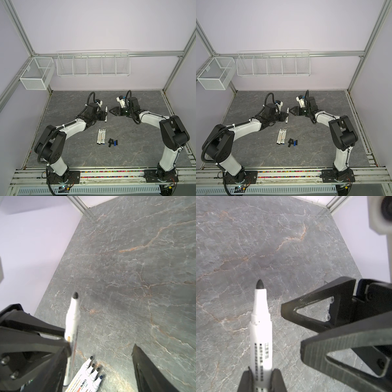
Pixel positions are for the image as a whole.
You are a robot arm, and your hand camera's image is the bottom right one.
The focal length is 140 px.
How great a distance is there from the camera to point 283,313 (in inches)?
5.98

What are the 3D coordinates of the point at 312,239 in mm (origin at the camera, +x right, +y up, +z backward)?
(49, 150, -460)

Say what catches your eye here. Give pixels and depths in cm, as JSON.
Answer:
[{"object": "white pen", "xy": [261, 330], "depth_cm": 8.1}]

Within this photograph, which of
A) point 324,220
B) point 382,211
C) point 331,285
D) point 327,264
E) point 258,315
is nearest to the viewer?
point 258,315

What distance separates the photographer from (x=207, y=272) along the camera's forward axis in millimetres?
204

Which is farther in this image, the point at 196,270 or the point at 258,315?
the point at 196,270

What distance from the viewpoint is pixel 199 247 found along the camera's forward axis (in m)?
0.208

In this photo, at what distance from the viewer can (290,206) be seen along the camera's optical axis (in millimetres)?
444

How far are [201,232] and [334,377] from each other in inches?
10.33

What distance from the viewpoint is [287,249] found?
36.2cm

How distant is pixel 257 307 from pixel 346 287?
4.25 inches

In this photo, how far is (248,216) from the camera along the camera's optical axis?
0.311 metres

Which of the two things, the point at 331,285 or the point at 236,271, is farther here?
the point at 236,271

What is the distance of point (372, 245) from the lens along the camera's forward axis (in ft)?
1.969

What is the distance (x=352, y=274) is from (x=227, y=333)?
1.537 ft

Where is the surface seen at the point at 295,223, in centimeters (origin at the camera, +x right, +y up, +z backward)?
(0.0, 18.9, -43.2)

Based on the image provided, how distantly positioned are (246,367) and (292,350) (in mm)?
92

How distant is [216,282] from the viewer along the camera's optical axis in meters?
0.208
